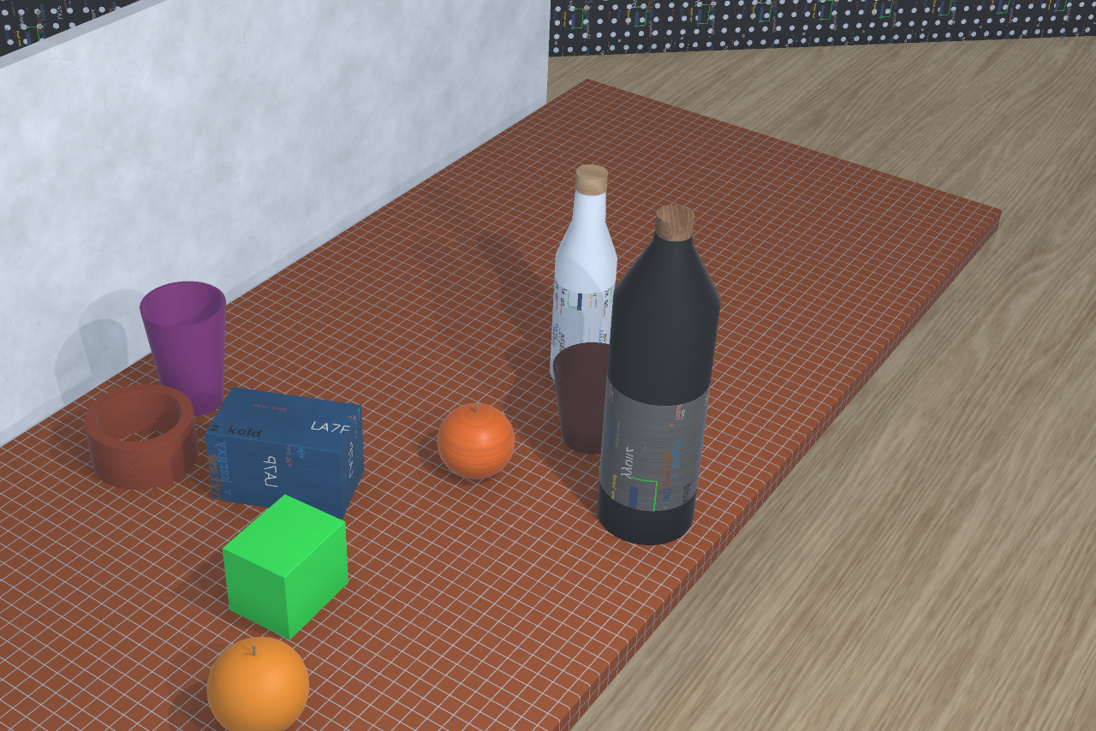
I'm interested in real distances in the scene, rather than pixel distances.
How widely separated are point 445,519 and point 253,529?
0.633ft

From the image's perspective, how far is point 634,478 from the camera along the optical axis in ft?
4.211

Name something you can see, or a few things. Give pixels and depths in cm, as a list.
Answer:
- block (286, 566): 118.4 cm

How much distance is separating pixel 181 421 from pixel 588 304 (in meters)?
0.398

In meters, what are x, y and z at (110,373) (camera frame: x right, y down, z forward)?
(-0.468, 0.009, 1.599)

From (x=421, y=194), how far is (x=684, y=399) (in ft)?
2.239

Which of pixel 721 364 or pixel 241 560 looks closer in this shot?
pixel 241 560

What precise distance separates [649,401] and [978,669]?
105.3cm

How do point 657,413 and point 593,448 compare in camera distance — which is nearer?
point 657,413

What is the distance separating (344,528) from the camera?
1.233 meters

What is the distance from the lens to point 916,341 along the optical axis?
8.917 feet

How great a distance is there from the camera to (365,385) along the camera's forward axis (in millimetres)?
1499

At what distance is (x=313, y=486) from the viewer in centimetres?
131.9

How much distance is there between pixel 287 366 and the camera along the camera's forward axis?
1.520 meters

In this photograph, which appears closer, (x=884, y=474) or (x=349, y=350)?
(x=349, y=350)

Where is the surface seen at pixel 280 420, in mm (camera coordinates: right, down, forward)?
(-236, 49, 1322)

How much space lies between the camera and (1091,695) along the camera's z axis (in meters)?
2.036

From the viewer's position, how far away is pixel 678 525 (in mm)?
1322
